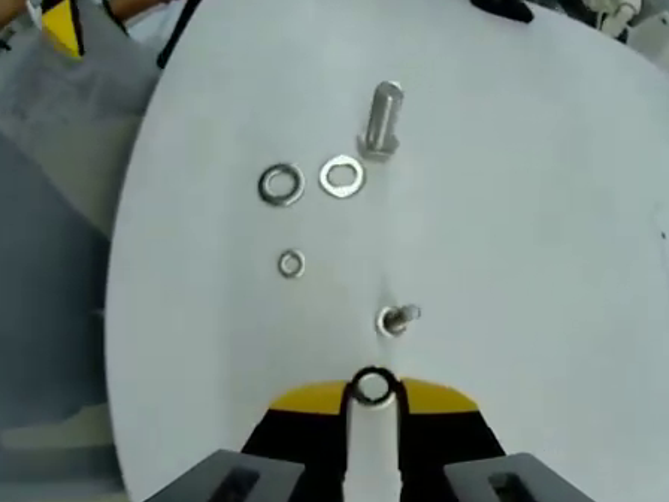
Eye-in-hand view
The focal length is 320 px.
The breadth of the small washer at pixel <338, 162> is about 0.03 metres.
